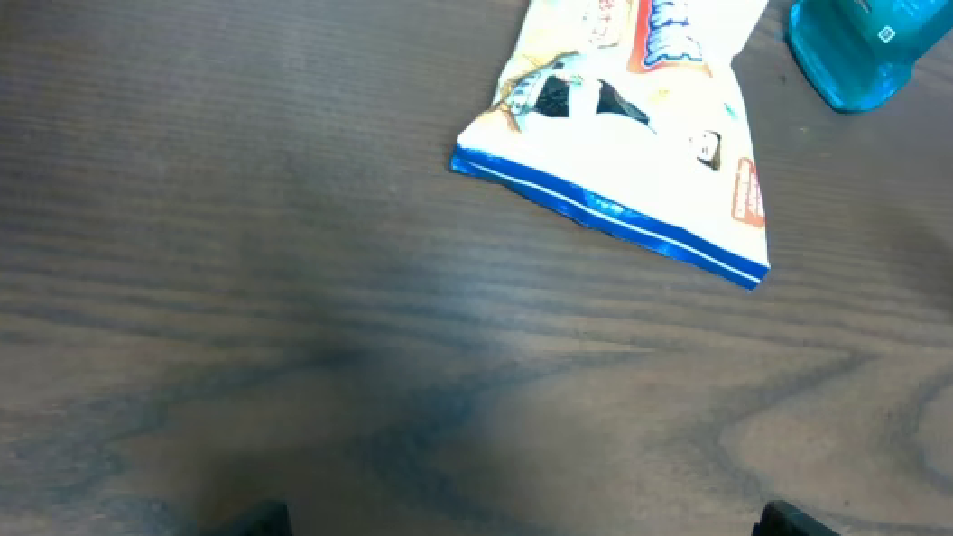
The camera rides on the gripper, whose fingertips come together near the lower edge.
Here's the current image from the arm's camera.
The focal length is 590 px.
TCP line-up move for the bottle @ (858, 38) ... Right by 17.7 centimetres, up by 7.3 centimetres.
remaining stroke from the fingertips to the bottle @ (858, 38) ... 26.7 centimetres.
